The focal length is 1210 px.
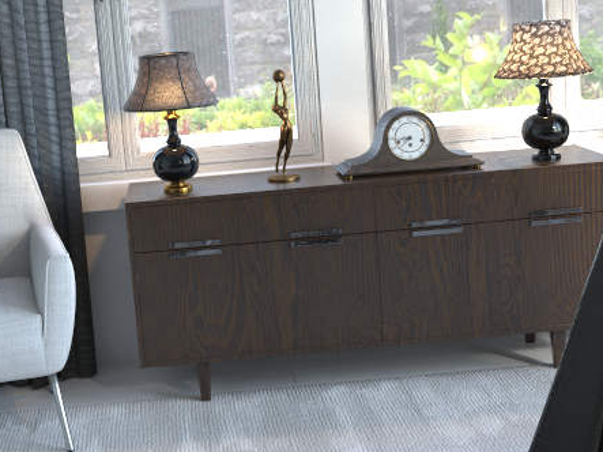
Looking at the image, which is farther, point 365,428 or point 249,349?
point 249,349

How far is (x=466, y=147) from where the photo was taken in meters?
3.93

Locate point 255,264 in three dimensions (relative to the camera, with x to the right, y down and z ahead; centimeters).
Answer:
(-13, 11, 341)

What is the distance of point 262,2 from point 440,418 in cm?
141

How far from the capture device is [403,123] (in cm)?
347

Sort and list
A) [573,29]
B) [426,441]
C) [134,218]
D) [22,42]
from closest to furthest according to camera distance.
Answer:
[426,441], [134,218], [22,42], [573,29]

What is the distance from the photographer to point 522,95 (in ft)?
12.9

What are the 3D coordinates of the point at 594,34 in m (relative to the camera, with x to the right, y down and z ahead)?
(0.93, -0.61, 3.92)

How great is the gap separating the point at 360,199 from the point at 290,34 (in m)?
0.68

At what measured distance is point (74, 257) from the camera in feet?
12.2

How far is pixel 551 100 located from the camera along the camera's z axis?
3.92 m

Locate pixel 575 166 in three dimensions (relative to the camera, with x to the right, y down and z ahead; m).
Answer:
(0.77, -0.17, 3.46)

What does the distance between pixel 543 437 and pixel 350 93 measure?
2.19 meters

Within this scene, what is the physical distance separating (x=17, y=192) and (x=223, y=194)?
64cm

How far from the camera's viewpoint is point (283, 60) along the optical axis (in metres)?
3.83

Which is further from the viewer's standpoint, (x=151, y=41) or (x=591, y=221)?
(x=151, y=41)

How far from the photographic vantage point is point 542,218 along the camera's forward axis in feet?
11.4

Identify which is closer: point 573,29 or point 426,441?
point 426,441

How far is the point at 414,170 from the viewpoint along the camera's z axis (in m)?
3.54

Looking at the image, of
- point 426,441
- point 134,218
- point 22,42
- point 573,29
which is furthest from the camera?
point 573,29

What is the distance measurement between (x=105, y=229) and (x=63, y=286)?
0.76 meters

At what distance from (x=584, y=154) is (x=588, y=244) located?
28cm

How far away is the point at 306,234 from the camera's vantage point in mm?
3404
